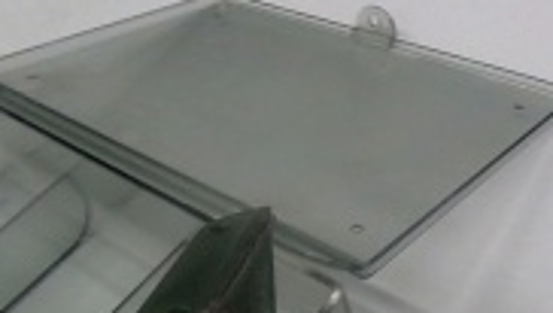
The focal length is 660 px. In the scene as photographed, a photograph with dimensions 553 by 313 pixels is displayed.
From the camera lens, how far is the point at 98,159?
195 mm

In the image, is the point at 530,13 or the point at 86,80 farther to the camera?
the point at 86,80

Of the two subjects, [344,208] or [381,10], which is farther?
[381,10]

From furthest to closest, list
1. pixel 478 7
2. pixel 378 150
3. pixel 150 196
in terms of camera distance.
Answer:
1. pixel 478 7
2. pixel 378 150
3. pixel 150 196

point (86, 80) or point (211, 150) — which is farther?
point (86, 80)

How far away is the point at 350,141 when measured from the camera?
0.792 feet

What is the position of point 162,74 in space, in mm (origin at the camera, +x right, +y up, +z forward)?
(-48, 35, 304)

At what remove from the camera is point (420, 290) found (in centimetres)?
18.8

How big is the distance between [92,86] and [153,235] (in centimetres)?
12.5

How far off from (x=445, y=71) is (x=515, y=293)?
0.346 feet

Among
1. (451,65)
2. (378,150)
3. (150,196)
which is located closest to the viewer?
(150,196)

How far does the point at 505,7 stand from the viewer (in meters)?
0.275

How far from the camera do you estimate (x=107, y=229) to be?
0.235 meters

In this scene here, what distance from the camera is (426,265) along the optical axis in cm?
19.3

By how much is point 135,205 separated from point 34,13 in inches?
8.52

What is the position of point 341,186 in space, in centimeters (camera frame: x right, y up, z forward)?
(2.3, -1.1, 22.6)

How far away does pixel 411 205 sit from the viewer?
0.695ft

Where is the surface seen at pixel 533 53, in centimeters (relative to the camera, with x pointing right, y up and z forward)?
(9.9, 4.0, 24.9)

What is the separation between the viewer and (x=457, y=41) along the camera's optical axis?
26.7cm

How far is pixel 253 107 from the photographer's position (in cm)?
27.0

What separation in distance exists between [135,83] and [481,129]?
0.154 metres

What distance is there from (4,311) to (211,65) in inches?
5.17
